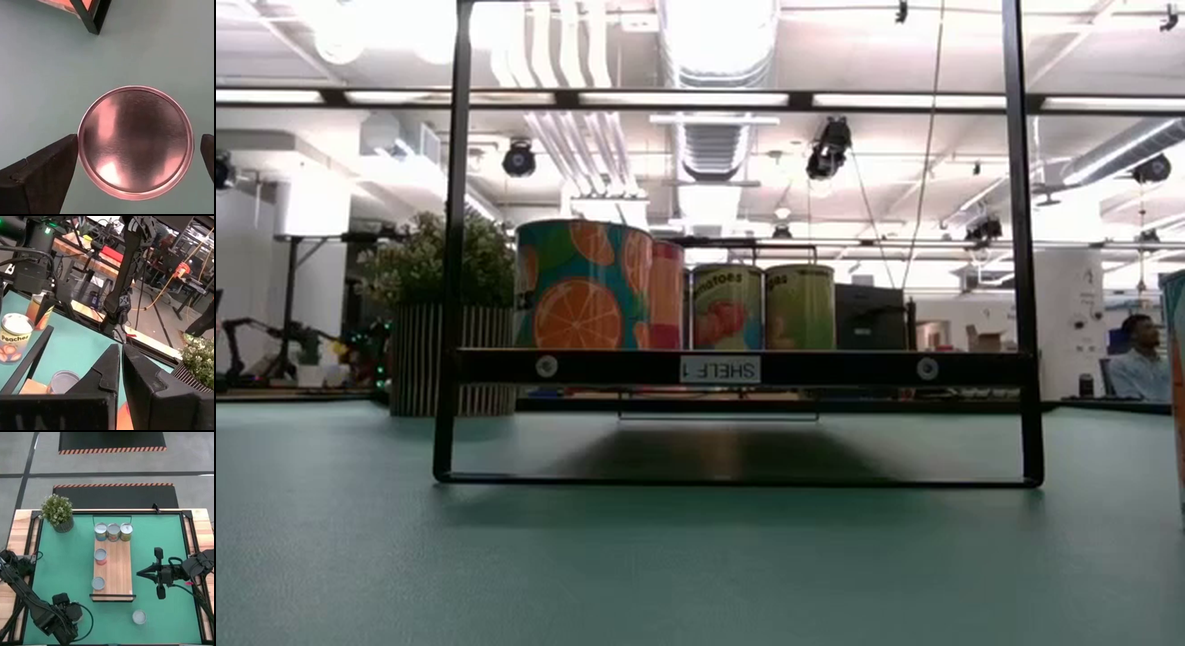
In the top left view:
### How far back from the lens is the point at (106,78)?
Approximately 20.6 cm.

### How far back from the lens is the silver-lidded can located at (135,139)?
Approximately 10.2 cm.

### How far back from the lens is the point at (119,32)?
Approximately 20.3 cm.

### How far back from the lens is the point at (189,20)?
Approximately 19.5 cm.

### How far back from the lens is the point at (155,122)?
Approximately 10.0 cm.

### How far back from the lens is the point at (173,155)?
Approximately 9.8 cm.

